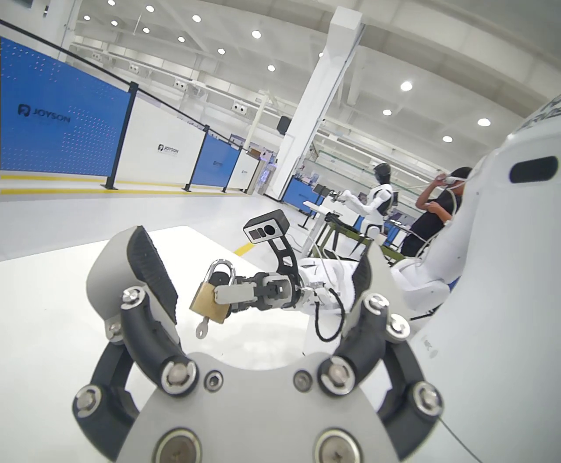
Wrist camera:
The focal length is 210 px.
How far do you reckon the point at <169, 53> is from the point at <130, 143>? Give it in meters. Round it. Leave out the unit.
5.4
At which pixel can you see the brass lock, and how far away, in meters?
<209, 299>, 0.2 meters
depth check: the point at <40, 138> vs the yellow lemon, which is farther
not in view
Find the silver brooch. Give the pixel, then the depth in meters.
not in view
